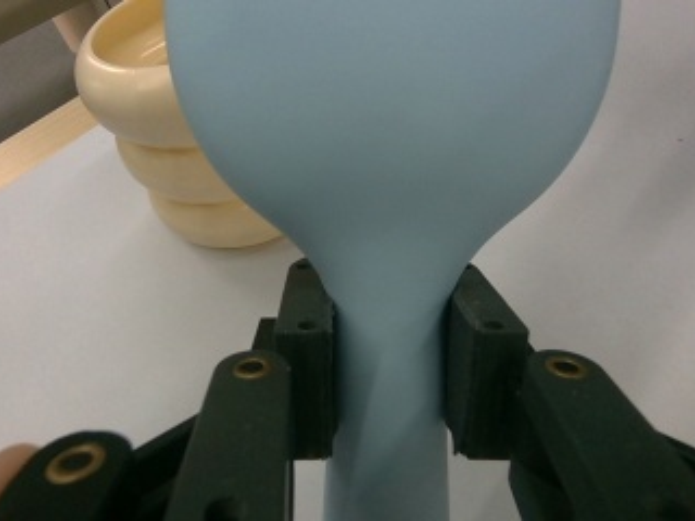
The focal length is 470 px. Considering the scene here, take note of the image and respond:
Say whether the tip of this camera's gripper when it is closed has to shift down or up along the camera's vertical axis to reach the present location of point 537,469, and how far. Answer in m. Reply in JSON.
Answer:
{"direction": "down", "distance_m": 0.021}

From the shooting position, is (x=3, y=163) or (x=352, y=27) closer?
(x=352, y=27)

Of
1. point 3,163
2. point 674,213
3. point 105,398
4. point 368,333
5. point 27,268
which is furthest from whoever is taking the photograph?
point 3,163

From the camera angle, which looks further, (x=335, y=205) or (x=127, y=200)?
(x=127, y=200)

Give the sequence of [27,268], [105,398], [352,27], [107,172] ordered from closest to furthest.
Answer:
1. [352,27]
2. [105,398]
3. [27,268]
4. [107,172]

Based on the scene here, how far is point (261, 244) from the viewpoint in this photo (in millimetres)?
247

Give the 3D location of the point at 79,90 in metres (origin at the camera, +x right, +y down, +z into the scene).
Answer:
(-0.109, -0.069, 0.189)

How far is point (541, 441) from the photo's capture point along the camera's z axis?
0.062 metres

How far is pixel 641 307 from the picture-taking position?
20.1 centimetres

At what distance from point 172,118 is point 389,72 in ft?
0.466

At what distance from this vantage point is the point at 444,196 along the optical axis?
0.068 meters

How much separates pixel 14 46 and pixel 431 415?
232.8cm

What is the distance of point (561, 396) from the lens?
0.202 ft

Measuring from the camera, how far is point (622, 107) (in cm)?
27.5

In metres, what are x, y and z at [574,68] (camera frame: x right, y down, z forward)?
(0.029, -0.025, 0.061)

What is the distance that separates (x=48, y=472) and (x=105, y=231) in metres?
0.242

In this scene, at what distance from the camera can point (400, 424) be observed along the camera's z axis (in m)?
0.082

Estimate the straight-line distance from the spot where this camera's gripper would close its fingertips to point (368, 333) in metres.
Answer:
0.035

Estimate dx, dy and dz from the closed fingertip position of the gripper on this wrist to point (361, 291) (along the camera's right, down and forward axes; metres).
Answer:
(-0.006, -0.002, -0.036)

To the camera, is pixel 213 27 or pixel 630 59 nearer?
pixel 213 27

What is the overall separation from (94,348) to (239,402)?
19.5cm

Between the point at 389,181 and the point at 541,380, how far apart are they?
35 mm

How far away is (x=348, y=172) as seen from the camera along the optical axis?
66 millimetres

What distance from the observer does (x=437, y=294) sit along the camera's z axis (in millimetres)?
80

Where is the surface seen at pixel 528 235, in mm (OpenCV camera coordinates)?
(88, -12, 230)

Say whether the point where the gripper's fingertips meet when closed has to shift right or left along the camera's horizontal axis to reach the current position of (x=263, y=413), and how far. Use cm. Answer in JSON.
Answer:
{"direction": "left", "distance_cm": 1.8}

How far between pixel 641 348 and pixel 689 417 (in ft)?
0.095
